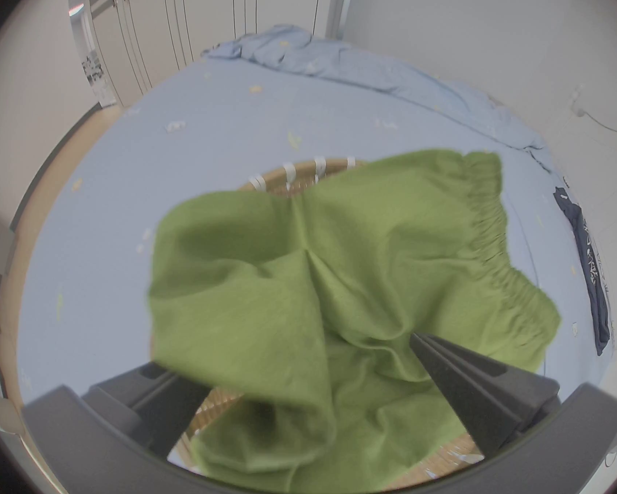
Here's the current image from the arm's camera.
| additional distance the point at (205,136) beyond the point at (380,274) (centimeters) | 16.9 |
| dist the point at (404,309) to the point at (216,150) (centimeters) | 31.0 |
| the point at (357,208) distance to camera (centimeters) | 10.4 |
